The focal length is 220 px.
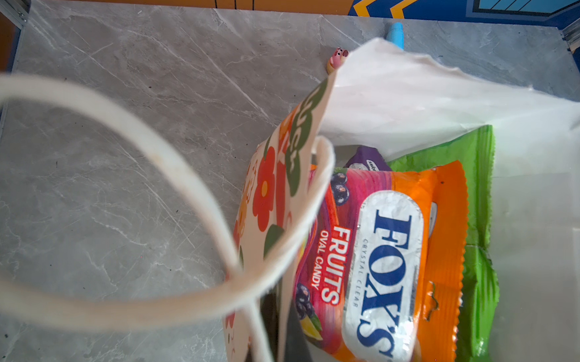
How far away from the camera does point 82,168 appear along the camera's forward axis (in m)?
0.315

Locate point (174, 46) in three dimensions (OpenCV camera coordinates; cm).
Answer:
(-20.6, -22.3, 38.4)

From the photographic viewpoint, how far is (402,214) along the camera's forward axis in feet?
0.471

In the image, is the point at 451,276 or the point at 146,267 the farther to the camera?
the point at 146,267

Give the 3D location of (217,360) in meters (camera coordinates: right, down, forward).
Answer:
(-0.096, 0.221, 0.292)

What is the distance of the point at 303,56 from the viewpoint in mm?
424

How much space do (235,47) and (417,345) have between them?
0.453 meters

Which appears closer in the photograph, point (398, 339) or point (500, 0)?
point (398, 339)

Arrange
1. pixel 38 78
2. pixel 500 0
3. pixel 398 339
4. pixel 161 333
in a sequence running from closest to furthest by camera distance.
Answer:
pixel 398 339
pixel 161 333
pixel 38 78
pixel 500 0

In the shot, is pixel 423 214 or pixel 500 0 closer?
pixel 423 214

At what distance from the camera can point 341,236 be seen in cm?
14.5

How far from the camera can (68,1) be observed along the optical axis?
0.371 metres

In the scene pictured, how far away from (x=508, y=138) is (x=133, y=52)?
1.640ft

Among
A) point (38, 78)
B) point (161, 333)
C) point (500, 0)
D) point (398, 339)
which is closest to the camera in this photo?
point (398, 339)

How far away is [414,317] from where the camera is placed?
0.437ft

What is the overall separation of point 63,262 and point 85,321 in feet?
0.259

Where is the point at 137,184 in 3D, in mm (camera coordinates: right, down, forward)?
(-228, 5, 323)

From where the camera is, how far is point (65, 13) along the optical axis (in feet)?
1.194

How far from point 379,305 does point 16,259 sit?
0.438 meters

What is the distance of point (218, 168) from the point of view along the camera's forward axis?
0.349 m

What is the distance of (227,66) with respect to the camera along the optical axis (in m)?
0.393

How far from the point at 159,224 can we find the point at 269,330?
11.97 inches

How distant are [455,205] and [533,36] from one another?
697 millimetres
